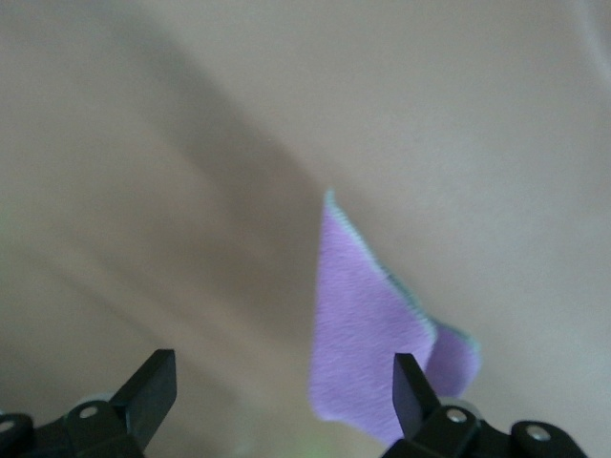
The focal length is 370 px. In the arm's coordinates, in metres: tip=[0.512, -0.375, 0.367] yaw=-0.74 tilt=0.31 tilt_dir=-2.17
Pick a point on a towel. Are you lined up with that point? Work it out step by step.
Towel: pixel (368, 334)
Spot straight below the gripper: (287, 173)
Gap right in the image: about 0.050 m
Gap up in the image: about -0.030 m
Image right, in the arm's axes = (cos(yaw), sin(yaw)) = (cos(-0.74), sin(-0.74)) = (0.738, -0.674)
Image up, in the arm's axes = (-sin(yaw), cos(yaw)) = (0.674, 0.738)
Move = gap right * image right + gap up * image up = 0.050 * (0.738, -0.674) + (-0.030) * (0.674, 0.738) = (0.017, -0.056) m
New position = tip + move = (0.512, -0.375) + (0.017, -0.056) = (0.529, -0.431) m
Length of the move = sqrt(0.017^2 + (-0.056)^2) = 0.059 m
Lined up (within 0.02 m)? 0.059 >= 0.02, so no
